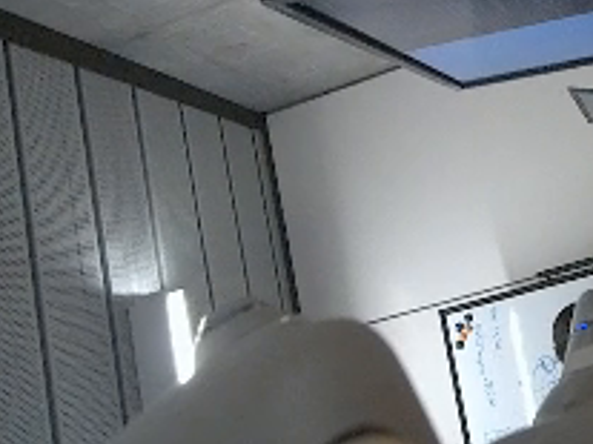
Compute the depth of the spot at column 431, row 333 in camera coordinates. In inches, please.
91.6in
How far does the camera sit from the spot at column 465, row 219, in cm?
230.2cm
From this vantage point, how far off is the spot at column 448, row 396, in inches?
89.4in
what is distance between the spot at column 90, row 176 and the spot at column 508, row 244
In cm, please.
129.8cm
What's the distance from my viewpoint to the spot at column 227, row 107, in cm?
256.9cm
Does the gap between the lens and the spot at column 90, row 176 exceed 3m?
no
